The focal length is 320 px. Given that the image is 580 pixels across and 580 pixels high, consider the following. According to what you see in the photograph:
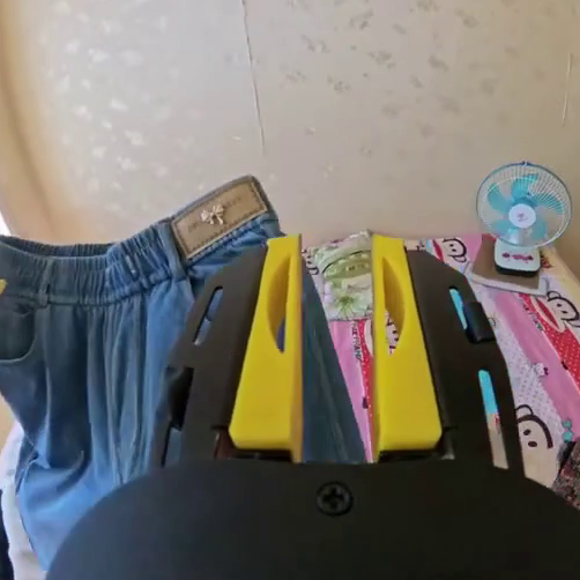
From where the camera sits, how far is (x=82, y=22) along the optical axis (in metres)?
0.897

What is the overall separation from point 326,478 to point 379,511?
0.035ft

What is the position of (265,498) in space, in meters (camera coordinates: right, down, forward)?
(-0.005, 0.036, 0.050)

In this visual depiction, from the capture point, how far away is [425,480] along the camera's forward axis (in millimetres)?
48

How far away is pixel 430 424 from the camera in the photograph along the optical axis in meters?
0.061

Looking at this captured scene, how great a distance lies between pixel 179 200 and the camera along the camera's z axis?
4.541ft

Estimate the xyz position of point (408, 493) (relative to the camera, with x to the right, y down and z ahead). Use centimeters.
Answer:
(1.9, 3.6, 4.7)

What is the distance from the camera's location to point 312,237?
1.441 meters

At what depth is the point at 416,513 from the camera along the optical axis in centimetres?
4.4

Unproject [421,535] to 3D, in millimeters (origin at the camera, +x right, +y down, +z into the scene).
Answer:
(20, 41, 41)

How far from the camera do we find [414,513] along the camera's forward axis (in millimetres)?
45

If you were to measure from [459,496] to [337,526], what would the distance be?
2.1cm

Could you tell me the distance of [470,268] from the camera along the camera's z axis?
45.00 inches

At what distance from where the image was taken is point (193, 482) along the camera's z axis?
5.3cm
